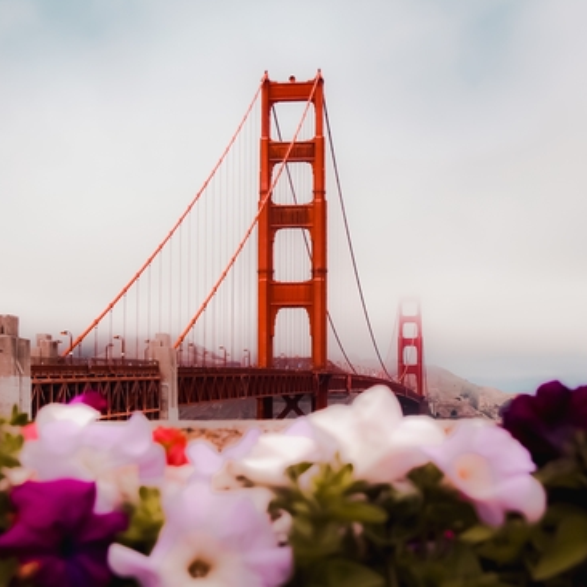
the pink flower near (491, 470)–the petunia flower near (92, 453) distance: 8 inches
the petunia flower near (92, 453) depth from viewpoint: 28 inches
